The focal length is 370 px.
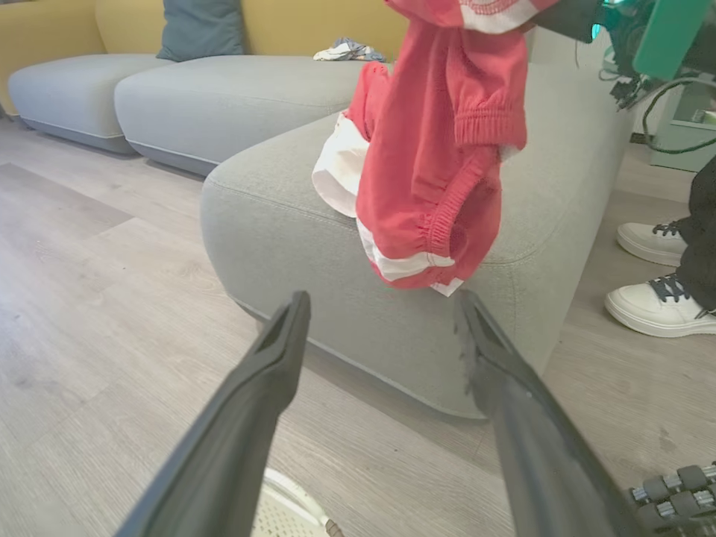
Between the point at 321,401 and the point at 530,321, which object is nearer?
the point at 530,321

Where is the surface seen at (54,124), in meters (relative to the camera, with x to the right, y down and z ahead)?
(-1.523, -0.721, 1.891)

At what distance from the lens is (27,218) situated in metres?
1.287

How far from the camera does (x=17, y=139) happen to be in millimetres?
2126

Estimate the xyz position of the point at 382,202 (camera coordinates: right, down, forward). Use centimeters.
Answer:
(1.8, -4.8, 26.6)

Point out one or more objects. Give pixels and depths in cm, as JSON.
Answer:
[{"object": "grey sofa", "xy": [215, 97], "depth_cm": 111.8}]

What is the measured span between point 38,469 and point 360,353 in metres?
0.534

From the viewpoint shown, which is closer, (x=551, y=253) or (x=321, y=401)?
(x=551, y=253)

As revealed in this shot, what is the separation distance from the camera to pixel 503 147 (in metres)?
0.204

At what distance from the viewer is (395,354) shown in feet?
1.493

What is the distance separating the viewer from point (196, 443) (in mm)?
65

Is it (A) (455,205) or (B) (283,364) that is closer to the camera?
(B) (283,364)

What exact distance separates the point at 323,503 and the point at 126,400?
0.404 metres

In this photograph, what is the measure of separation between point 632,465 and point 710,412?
7.53 inches

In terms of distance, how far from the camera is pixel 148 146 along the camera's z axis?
1.490 meters

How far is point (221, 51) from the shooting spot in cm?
158.7

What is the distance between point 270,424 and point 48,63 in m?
2.706

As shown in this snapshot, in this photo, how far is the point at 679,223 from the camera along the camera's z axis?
2.556 feet
